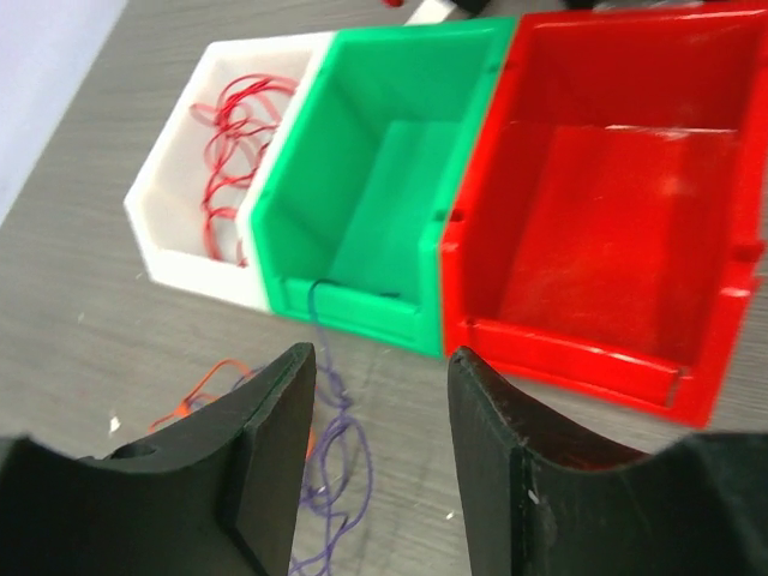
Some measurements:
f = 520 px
Is the red bin at (605, 246) positioned less than 20 inches from the arm's fingertips? Write 1 for yes and 0 for no.
1
need to line the fingers up with the white plastic bin at (167, 191), which way, left or right?
left
Please estimate how far the white plastic bin at (167, 191) lies ahead of the gripper tips along its pointing axis. Measure in inches. Round it.
~9 inches
